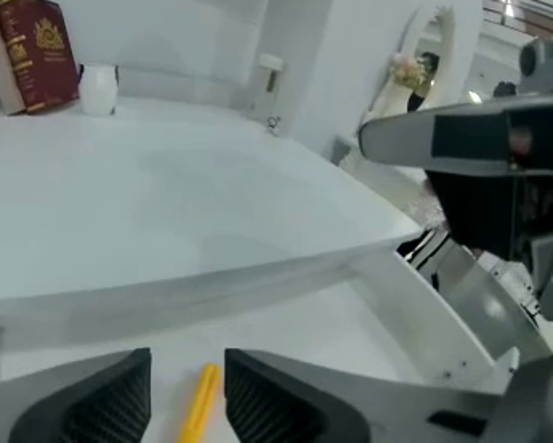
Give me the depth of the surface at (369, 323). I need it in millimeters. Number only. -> 365
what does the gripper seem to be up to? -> picking or placing something in a drawer
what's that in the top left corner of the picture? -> it's a dark red book with a gold emblem on it.
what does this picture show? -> a robot gripper is over an open white drawer with a yellow stick-like item between its fingers, below a white surface with a few things at the back.
